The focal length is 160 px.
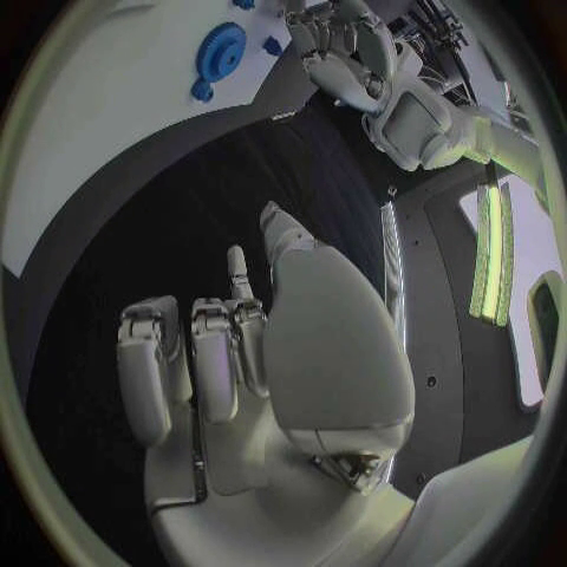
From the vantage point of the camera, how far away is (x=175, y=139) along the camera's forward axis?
15.3cm

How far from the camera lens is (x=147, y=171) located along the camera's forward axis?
0.144 meters
